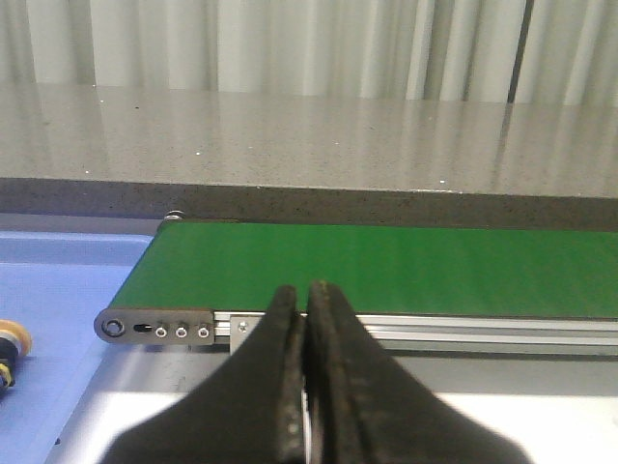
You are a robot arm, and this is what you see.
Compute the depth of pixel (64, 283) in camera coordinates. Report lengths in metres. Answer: ~0.487 metres
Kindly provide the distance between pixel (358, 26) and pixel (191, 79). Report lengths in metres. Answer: ~0.400 metres
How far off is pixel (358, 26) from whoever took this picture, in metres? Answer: ~1.070 metres
